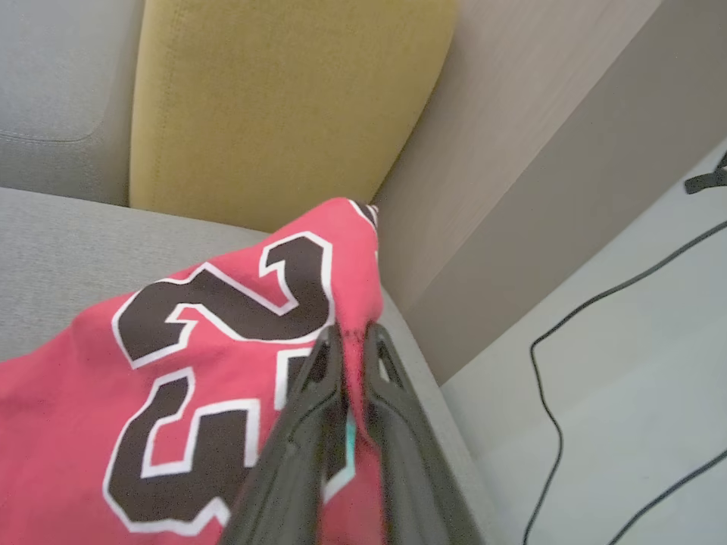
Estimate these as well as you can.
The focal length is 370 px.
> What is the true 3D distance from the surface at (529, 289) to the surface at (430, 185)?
roughly 6.9 in
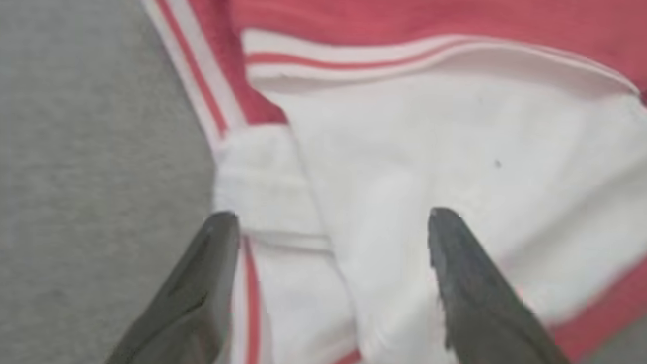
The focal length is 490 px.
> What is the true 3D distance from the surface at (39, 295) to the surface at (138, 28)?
roughly 3.6 in
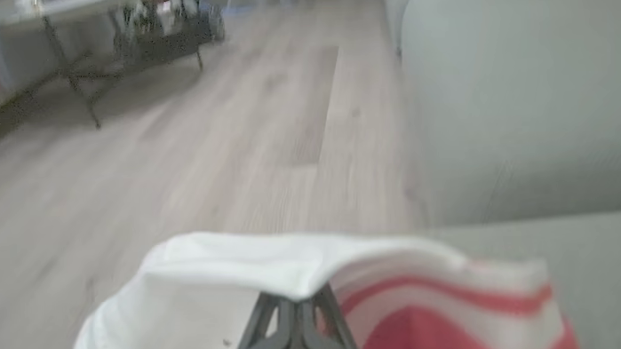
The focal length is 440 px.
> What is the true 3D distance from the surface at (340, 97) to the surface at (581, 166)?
roughly 45.6 in
